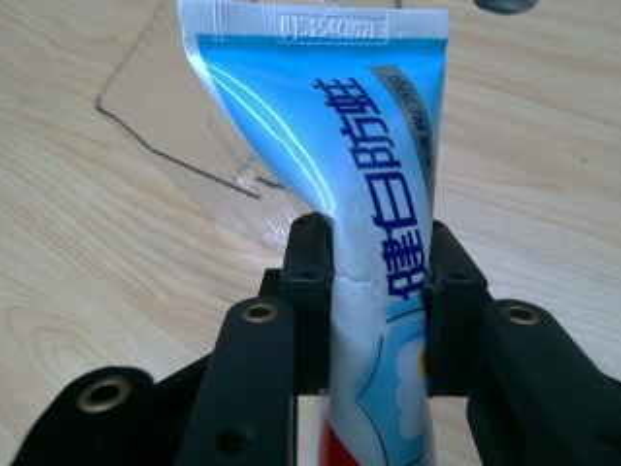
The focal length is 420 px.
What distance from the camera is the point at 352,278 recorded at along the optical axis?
8.0 cm

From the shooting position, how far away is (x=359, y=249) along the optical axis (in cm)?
8.0

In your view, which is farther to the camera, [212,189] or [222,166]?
[222,166]

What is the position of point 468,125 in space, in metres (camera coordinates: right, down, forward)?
(0.101, -0.069, 0.265)

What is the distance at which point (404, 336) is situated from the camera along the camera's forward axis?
0.268 ft

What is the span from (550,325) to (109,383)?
7.1cm

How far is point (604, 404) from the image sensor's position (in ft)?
0.17

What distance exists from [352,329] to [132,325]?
21.1 cm

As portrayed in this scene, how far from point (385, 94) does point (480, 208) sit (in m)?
0.17

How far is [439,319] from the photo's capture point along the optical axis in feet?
0.26

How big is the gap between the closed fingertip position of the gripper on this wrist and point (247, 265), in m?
0.15

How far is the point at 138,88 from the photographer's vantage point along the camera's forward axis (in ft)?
0.66

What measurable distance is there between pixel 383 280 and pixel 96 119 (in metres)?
0.34

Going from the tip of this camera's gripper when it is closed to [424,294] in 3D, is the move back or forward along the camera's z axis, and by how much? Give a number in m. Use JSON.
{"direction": "back", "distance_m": 0.029}

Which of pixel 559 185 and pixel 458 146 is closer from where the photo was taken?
pixel 559 185

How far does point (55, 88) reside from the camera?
37.3 cm

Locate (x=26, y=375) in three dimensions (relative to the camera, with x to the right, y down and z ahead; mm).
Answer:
(-169, 85, 256)

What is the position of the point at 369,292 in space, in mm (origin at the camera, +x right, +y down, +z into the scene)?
(11, 11, 80)

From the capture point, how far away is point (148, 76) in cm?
20.4

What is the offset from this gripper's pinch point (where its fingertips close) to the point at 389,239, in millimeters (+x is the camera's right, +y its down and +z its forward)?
(1, -7, -30)

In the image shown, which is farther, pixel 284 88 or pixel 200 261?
pixel 200 261

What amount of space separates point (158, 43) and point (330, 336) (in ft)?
0.59

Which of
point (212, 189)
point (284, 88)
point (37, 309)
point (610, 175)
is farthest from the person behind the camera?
point (37, 309)

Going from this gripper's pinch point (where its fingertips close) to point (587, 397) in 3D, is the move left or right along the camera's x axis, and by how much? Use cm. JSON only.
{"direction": "right", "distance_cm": 2.2}

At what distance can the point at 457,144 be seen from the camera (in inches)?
10.25

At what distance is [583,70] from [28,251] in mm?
393

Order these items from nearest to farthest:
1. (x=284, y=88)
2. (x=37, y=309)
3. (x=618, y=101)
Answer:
(x=284, y=88) → (x=618, y=101) → (x=37, y=309)
